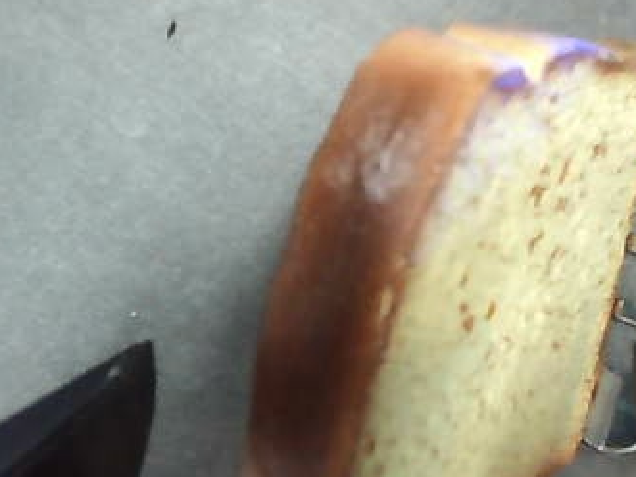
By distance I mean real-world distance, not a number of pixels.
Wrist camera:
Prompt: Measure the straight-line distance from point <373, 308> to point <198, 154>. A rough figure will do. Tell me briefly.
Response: roughly 18 centimeters

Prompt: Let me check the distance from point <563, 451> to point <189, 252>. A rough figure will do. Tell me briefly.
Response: Best guess: 14 centimeters.

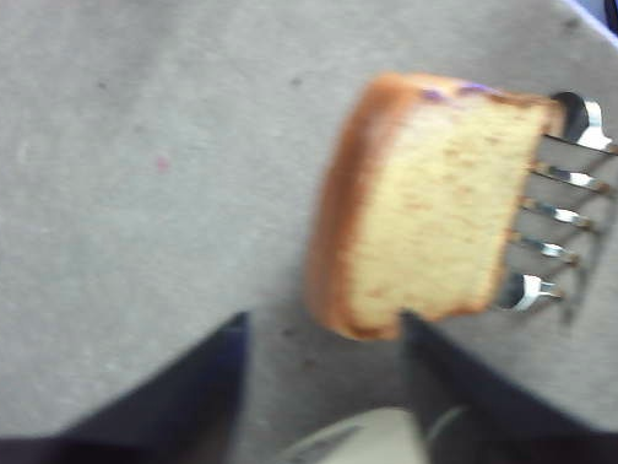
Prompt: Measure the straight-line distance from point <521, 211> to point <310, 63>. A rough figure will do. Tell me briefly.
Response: roughly 16 centimeters

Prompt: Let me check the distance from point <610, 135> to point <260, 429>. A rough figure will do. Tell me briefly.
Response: Best guess: 29 centimeters.

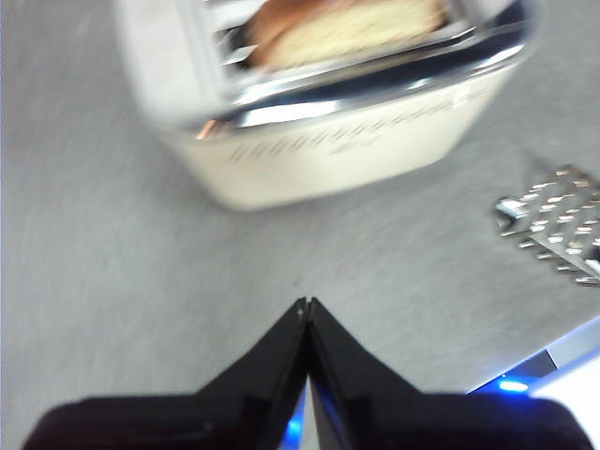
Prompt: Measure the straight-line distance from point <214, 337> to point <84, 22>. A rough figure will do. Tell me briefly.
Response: roughly 37 centimeters

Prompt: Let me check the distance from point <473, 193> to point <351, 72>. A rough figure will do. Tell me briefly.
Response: Best guess: 23 centimeters.

